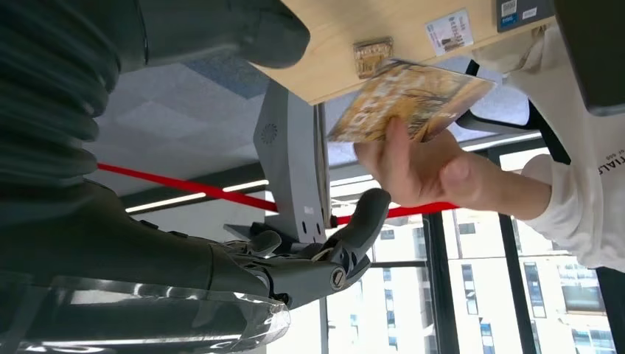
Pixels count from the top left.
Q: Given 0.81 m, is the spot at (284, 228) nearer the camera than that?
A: no
